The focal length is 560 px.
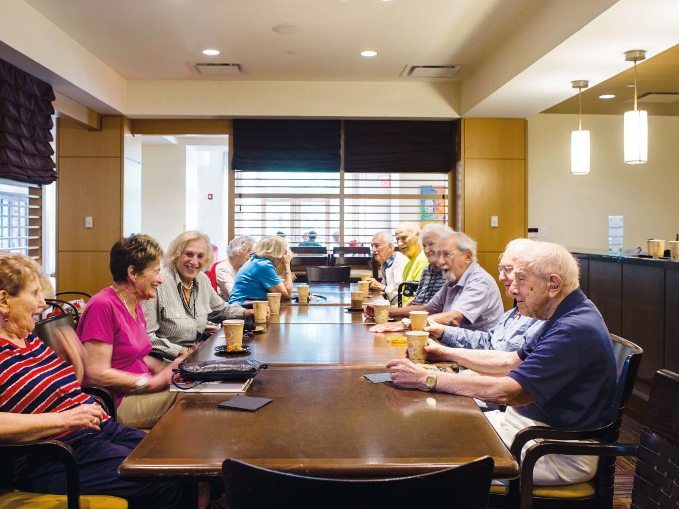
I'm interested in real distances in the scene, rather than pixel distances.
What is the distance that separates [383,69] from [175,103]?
2.40 metres

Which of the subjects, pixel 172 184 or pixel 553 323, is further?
pixel 172 184

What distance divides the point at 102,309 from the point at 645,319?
3.62 metres

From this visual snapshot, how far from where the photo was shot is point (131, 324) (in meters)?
2.29

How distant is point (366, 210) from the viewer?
7.18 meters

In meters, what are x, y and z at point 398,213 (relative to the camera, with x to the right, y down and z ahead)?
(0.75, -0.52, 7.16)

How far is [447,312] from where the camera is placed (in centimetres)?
310

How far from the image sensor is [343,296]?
451 centimetres

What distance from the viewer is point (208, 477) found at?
1.21 m

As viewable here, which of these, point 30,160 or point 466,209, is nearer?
point 30,160

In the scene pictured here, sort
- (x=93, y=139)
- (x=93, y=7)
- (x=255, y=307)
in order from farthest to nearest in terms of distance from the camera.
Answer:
1. (x=93, y=139)
2. (x=93, y=7)
3. (x=255, y=307)

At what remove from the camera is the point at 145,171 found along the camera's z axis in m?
9.74

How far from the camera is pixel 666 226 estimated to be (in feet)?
25.1

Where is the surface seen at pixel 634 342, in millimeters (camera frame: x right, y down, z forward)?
(2162, 643, 4174)

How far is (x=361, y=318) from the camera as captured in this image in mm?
3303

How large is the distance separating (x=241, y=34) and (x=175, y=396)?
357 cm

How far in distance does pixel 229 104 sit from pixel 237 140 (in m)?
0.45

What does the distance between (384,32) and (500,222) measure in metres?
2.83

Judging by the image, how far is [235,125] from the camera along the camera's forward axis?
6.73m

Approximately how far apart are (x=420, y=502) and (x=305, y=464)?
1.18 ft

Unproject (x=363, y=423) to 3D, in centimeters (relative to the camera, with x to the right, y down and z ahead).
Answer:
(6, 44, 147)

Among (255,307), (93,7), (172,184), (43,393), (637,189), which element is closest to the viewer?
(43,393)

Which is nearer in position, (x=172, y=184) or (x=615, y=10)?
(x=615, y=10)
